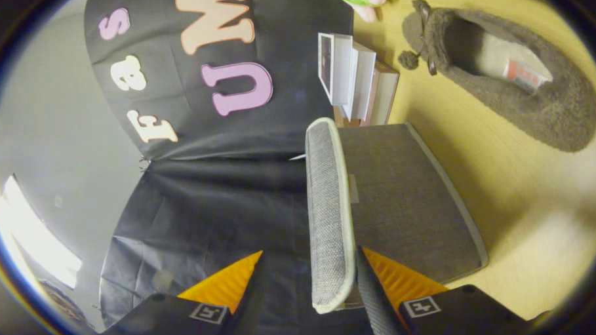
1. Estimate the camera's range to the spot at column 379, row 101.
around 37.7cm
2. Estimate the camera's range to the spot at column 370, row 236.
around 17.9cm
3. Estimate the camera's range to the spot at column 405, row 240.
around 17.1cm
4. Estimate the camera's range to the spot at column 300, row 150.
around 116.9cm
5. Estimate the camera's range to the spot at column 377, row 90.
around 35.8cm
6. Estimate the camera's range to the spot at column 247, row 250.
around 76.6cm
